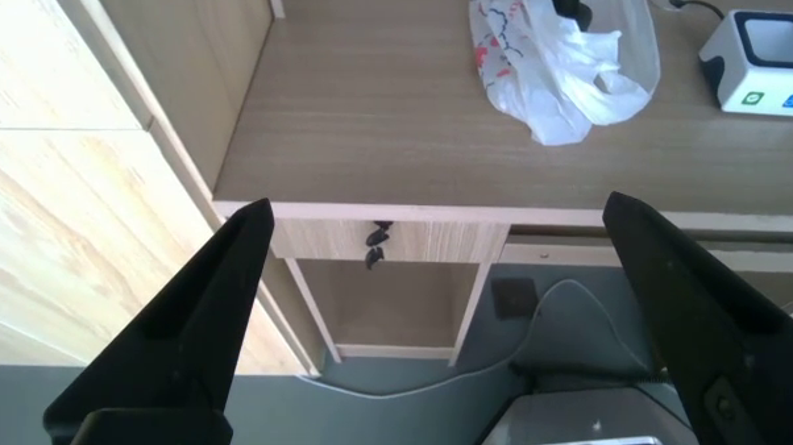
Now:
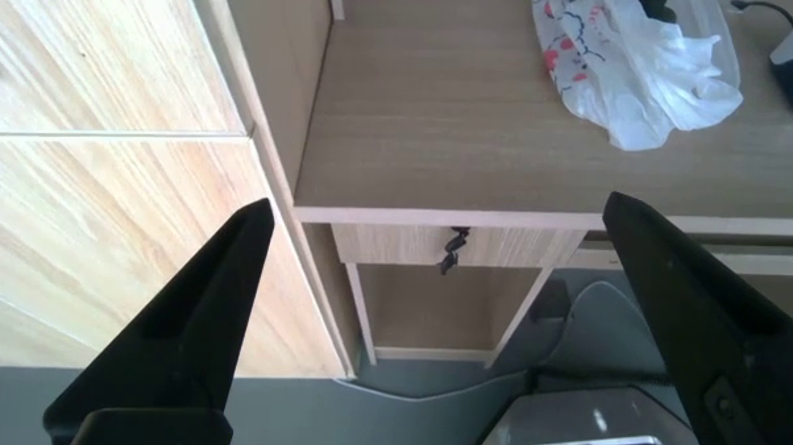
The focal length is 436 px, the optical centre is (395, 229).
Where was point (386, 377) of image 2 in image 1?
[351, 374]
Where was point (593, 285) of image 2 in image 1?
[560, 283]
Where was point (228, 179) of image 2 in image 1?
[137, 174]
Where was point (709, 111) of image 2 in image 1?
[617, 105]
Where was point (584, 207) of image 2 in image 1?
[504, 201]
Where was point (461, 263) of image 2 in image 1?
[391, 258]
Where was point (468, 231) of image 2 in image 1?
[390, 225]
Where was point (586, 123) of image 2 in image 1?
[510, 118]
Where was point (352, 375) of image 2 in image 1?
[315, 373]
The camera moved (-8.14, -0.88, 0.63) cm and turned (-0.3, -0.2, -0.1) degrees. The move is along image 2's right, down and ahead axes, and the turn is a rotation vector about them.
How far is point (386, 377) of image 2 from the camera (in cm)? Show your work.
Match in image 1: (351, 374)
Lens distortion: small
Corrected for the turn = (351, 374) rotated by (0.3, 0.2, 0.1) degrees = (352, 371)
Parallax in x = 352 − 386 = -34 px
Pixels from centre = 352 − 395 = -43 px
Depth = (focal length × move right − pixels from centre × move ahead) / parallax = (436 × (-8.14) − (-43) × 0.63) / (-34) = (-3549.04 − (-27.09)) / (-34) = -3521.95 / (-34) = 103.6 cm
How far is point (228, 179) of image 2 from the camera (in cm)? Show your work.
Match in image 1: (137, 174)
Lens distortion: small
Corrected for the turn = (137, 174) rotated by (0.3, 0.2, 0.1) degrees = (139, 171)
Parallax in x = 139 − 228 = -89 px
Pixels from centre = 139 − 395 = -256 px
Depth = (focal length × move right − pixels from centre × move ahead) / parallax = (436 × (-8.14) − (-256) × 0.63) / (-89) = (-3549.04 − (-161.28)) / (-89) = -3387.76 / (-89) = 38.1 cm
